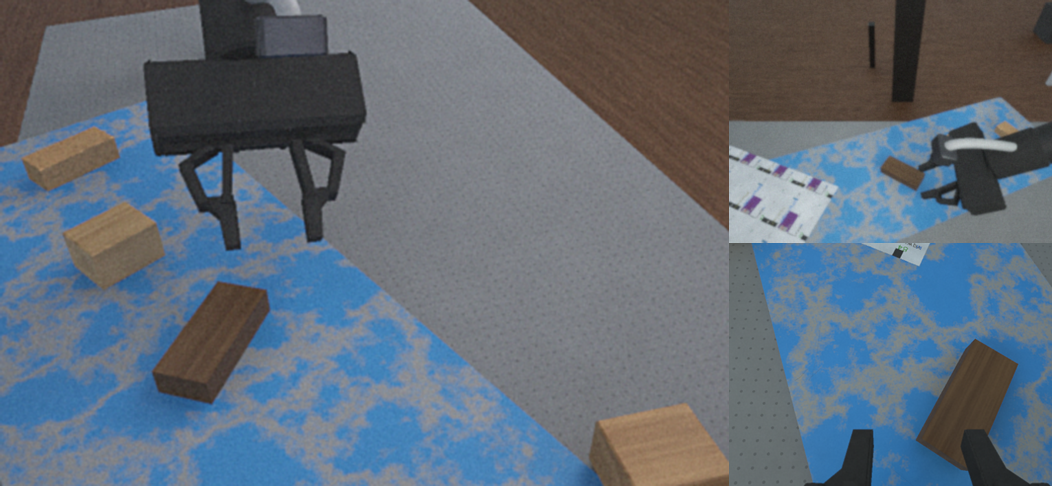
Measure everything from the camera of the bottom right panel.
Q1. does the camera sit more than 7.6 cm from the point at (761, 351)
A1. yep

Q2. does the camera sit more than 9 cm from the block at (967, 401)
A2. yep

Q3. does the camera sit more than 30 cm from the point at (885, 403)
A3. nope

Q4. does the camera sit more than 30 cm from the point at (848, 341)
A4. nope

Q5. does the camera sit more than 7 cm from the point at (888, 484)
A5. yep

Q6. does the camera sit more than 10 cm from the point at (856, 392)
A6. yep

